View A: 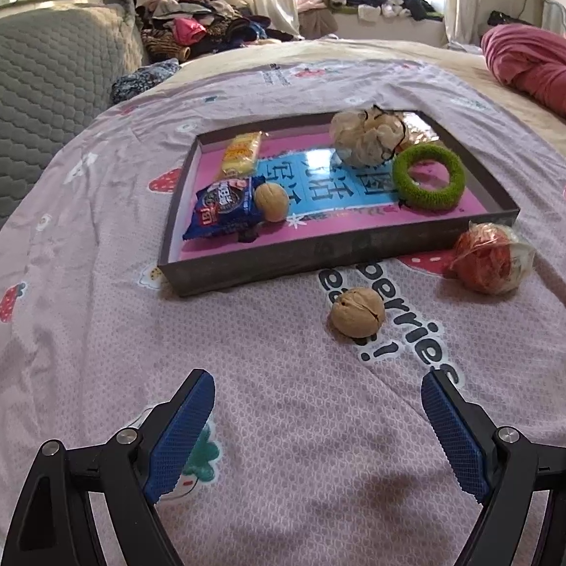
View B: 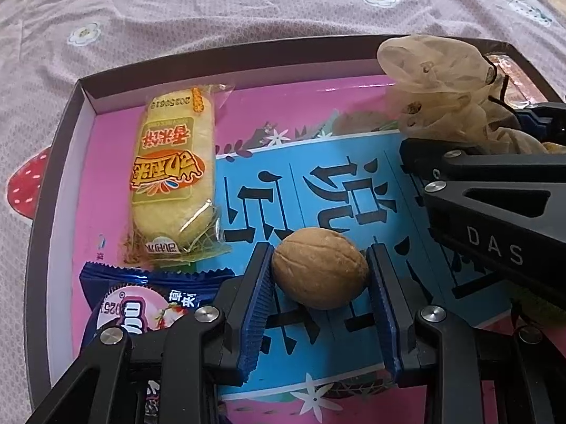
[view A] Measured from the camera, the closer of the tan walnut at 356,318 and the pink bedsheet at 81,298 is the tan walnut.
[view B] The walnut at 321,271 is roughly 0.031 m across.
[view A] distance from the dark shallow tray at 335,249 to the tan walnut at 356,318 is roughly 0.061 m
